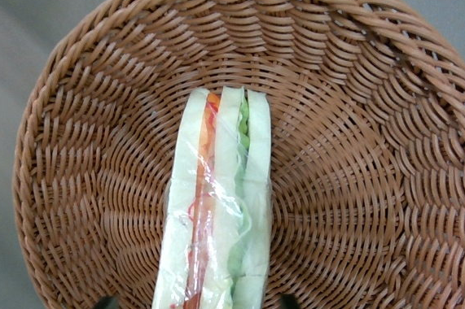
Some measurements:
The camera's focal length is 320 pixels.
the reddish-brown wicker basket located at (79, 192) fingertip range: 0.132 m
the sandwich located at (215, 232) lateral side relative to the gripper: Right
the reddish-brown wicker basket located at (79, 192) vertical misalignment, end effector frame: Up: 0.035 m
